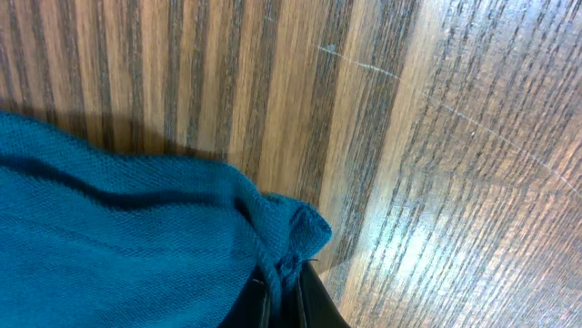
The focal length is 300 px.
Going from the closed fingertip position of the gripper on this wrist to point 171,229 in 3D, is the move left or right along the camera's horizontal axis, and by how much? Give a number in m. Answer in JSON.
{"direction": "left", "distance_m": 0.035}

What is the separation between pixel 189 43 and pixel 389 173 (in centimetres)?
6.4

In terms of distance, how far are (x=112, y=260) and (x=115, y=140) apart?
40mm

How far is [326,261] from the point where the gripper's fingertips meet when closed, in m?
0.013

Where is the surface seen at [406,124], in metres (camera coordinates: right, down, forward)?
(0.032, -0.010, 0.079)

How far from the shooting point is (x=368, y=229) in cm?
9.1

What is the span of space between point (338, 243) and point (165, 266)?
2.21 inches

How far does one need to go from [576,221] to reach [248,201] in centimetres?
9.9

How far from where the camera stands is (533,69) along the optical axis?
0.073m

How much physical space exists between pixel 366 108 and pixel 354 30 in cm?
2.0

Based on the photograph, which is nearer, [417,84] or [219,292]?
[417,84]

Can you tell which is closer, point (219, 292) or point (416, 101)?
point (416, 101)

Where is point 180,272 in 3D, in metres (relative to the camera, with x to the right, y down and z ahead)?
(-0.035, 0.036, 0.096)

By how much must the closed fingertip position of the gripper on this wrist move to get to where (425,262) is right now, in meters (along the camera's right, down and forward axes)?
(0.045, -0.002, 0.001)

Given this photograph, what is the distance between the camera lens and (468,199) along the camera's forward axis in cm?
8.7

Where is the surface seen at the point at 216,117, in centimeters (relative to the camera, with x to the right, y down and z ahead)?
(-1.9, -1.2, 7.9)

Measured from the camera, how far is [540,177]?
84 millimetres

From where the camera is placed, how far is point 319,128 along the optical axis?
80 mm

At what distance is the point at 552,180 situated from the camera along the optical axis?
0.084 metres

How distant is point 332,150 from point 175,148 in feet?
0.144

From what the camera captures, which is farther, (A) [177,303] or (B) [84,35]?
(A) [177,303]

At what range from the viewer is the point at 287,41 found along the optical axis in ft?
0.237

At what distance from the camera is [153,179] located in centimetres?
8.4

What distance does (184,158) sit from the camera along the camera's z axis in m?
0.083
